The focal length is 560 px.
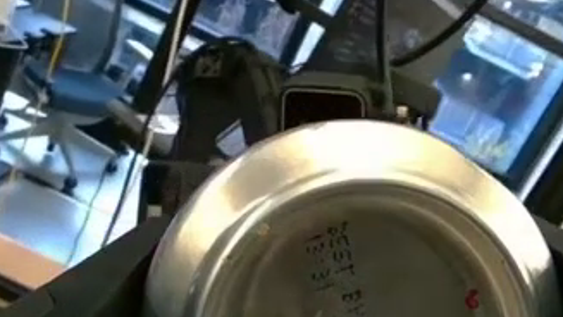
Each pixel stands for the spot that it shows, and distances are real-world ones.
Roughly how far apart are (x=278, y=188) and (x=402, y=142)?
21 millimetres

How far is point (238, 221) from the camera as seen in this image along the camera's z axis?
82mm

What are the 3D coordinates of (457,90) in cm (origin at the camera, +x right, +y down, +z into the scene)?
(116.3, -45.4, 369.7)

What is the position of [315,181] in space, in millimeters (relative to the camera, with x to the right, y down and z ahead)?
(5, 3, 81)

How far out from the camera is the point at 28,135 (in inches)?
119.86

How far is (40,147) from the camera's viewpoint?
10.374 ft

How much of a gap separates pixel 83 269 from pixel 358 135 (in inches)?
1.79

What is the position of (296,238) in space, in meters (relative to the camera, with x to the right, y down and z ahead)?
(0.002, 0.012, 0.083)

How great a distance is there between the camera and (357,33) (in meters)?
0.879

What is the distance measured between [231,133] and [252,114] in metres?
0.113

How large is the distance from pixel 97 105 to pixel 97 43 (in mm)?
343

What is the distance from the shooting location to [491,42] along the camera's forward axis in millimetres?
3584

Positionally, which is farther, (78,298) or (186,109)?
(186,109)

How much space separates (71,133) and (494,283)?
351.8 centimetres

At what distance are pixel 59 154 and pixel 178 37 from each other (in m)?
2.399

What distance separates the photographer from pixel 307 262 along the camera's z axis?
84 millimetres

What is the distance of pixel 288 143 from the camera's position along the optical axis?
0.087 metres

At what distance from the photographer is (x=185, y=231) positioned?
8.4 cm

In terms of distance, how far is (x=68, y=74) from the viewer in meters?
2.958

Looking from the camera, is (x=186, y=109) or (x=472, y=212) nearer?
(x=472, y=212)
